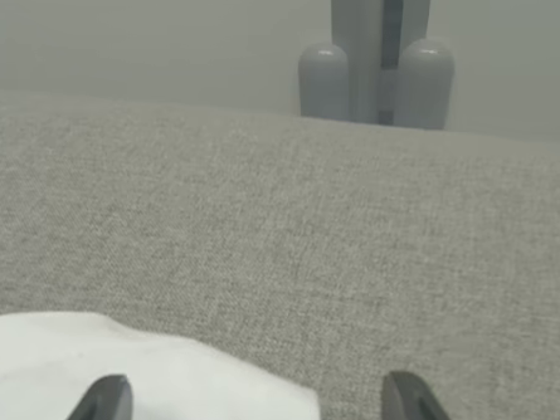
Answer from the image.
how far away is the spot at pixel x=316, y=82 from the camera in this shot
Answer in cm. roughly 50.4 cm
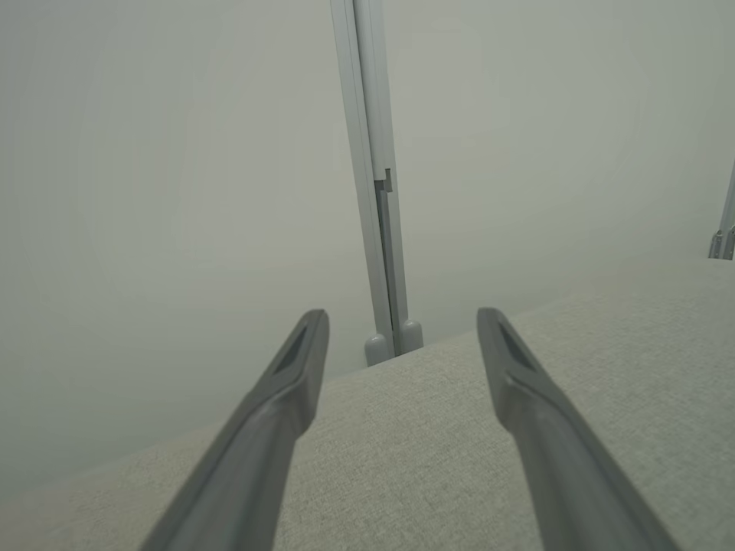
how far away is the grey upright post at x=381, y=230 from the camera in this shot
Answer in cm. roughly 59.7 cm
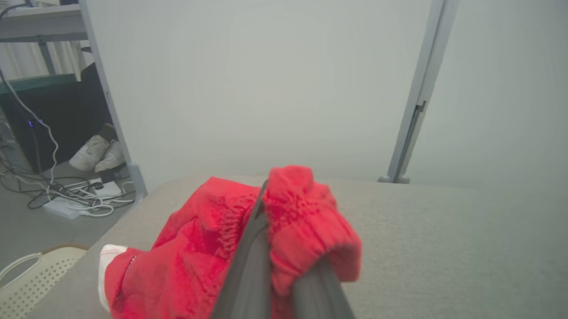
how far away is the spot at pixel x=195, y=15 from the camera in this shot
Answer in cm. roughly 58.6 cm
